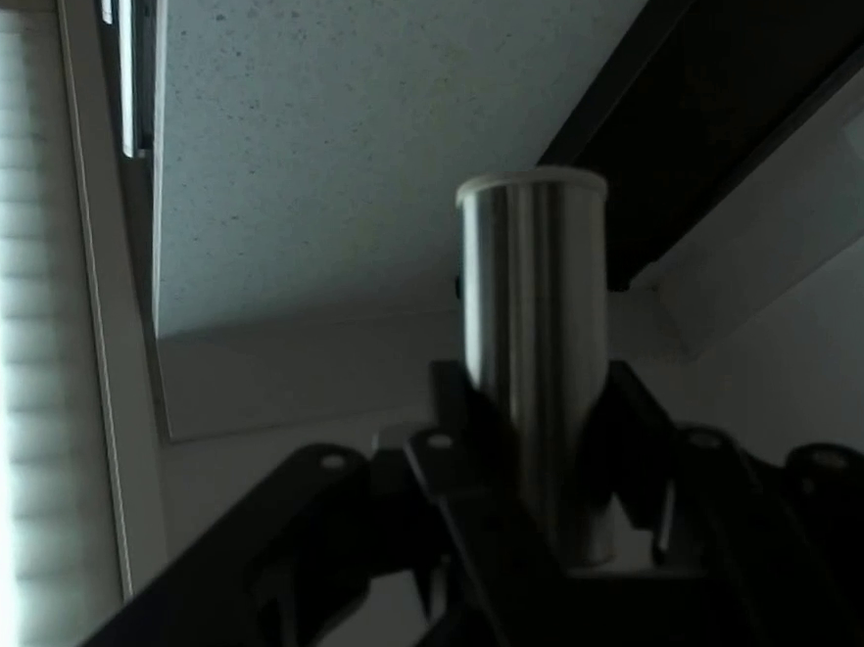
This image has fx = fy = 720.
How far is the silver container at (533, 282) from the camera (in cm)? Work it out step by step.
Actual size ~ 2.9 cm
Opposite edges: (464, 367), (608, 365)
Size in the image = sqrt((608 - 464)**2 + (367 - 365)**2) = 144 px
Depth = focal length * actual size / size in the image = 720 * 2.9 / 144 = 14.5 cm
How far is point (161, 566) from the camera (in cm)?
63.7
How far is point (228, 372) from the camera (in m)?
0.712
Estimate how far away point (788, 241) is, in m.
0.753
